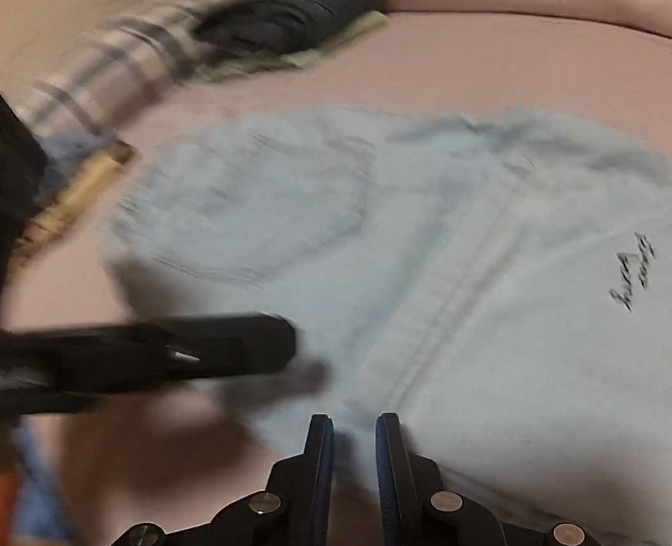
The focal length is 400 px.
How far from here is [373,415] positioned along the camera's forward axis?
0.124 metres

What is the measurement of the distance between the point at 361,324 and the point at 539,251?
0.247ft

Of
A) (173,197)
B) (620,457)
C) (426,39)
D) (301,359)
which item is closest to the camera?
(620,457)

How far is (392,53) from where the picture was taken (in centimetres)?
38.5

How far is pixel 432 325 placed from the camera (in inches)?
5.35

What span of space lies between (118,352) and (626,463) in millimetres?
143

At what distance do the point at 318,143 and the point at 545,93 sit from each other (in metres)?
0.171

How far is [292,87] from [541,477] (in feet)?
1.344

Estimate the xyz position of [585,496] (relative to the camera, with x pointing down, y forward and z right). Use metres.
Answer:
(0.061, 0.084, 0.070)

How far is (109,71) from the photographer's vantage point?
1.667 feet

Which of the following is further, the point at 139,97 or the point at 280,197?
the point at 139,97

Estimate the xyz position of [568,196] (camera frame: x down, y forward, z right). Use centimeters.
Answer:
(-3.6, 15.3, 10.1)

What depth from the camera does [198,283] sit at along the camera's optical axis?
18.9 cm

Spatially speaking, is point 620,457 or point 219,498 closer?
point 620,457

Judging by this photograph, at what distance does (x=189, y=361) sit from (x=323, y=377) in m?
0.057

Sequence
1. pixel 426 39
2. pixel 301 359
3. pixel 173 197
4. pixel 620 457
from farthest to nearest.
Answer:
pixel 426 39, pixel 173 197, pixel 301 359, pixel 620 457

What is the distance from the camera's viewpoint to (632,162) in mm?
150

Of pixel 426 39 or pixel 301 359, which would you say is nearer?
pixel 301 359

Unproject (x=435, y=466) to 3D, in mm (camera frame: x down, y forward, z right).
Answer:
(46, 86, 24)

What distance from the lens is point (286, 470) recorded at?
0.281 ft

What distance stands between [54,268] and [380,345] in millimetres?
337

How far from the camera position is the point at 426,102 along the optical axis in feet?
0.911

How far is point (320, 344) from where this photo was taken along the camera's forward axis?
5.89 inches
